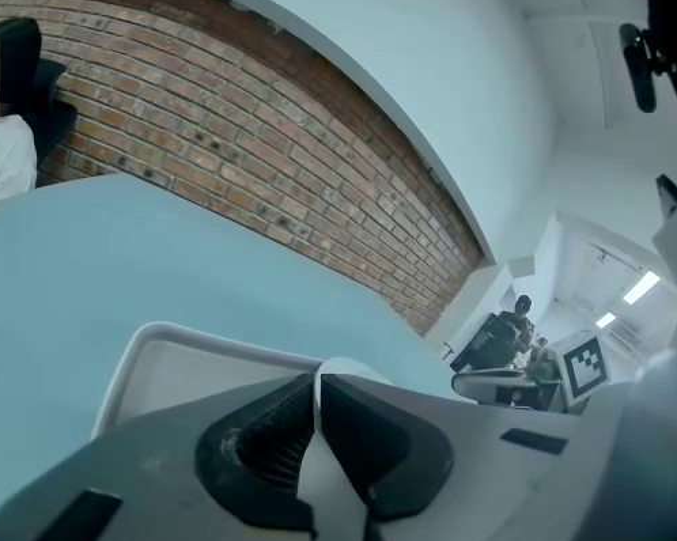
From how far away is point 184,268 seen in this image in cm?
26.9

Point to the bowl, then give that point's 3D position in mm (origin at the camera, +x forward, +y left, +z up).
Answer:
[344,369], at (265, -10, -135)

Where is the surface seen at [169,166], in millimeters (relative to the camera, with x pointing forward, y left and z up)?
(497, 543, 350)

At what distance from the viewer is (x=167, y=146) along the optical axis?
18.40 inches

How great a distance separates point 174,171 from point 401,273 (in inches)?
46.88

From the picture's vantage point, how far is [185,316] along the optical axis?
19.7 cm

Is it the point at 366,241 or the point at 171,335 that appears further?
the point at 366,241

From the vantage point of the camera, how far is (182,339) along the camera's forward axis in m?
0.148

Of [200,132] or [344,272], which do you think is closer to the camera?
[200,132]

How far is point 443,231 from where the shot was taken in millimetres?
1211

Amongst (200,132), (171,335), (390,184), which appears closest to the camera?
(171,335)

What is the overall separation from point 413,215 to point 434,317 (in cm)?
97.6

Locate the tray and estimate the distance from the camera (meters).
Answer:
[167, 371], 0.118 meters

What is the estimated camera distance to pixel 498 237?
1.318 meters

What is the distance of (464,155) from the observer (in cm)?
85.9

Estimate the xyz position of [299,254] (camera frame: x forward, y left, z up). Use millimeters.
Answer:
(826, 158, 65)

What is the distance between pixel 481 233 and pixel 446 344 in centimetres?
86.1

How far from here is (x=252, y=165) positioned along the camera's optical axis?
62.5 centimetres

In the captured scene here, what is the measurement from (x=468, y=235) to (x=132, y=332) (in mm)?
1685
